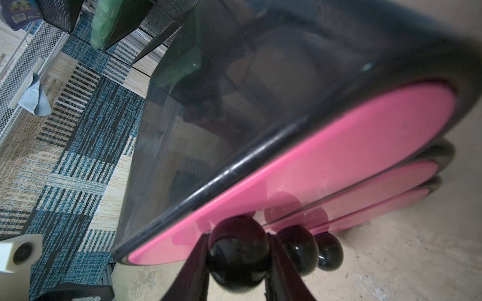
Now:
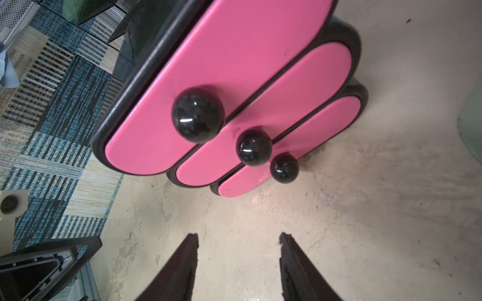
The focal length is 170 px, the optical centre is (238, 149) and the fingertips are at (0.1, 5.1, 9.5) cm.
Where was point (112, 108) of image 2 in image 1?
[136, 230]
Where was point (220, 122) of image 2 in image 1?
[263, 258]
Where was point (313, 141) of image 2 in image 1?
[358, 219]
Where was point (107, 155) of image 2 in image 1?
[130, 260]
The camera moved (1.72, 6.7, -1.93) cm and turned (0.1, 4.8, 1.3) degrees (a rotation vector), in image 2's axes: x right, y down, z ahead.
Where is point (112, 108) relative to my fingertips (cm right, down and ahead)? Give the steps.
Same point in image 1: (136, 230)
Lens distortion: small
Corrected for the turn = (136, 230) rotated by (-0.1, -4.8, -1.3) degrees = (117, 238)
Disparity in y = 238 - 108 = 130 px
Pixels from centre = 238 - 149 = 89 px
Depth = (focal length * move down - pixels from centre * move ahead) / disparity = (170 * 6.7 - 89 * (-1.93)) / 130 = (1139 - (-171.77)) / 130 = 1310.77 / 130 = 10.1 cm
Right of the camera = (x - centre x) * depth / focal length = (112 - 238) * 10.1 / 170 = -7.5 cm
Down from the camera = (y - centre y) * depth / focal length = (108 - 149) * 10.1 / 170 = -2.4 cm
From the fingertips = (right, down, depth) - fingertips = (-7.5, -2.4, 10.1) - (0.1, 5.1, 9.5) = (-7.6, -7.5, 0.6) cm
Between the fingers? no
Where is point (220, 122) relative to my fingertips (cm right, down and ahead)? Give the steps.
Same point in image 1: (263, 258)
Lens distortion: small
Corrected for the turn = (263, 258) rotated by (-0.1, -4.8, -1.3) degrees = (251, 257)
Disparity in y = 257 - 122 = 135 px
Pixels from centre = 257 - 149 = 108 px
Depth = (focal length * move down - pixels from centre * move ahead) / disparity = (170 * 6.7 - 108 * (-1.93)) / 135 = (1139 - (-208.44)) / 135 = 1347.44 / 135 = 10.0 cm
Right of the camera = (x - centre x) * depth / focal length = (220 - 238) * 10.0 / 170 = -1.1 cm
Down from the camera = (y - centre y) * depth / focal length = (122 - 149) * 10.0 / 170 = -1.6 cm
From the fingertips = (right, down, depth) - fingertips = (-1.1, -1.6, 10.0) - (0.1, 5.1, 9.5) = (-1.2, -6.7, 0.5) cm
Between the fingers? no
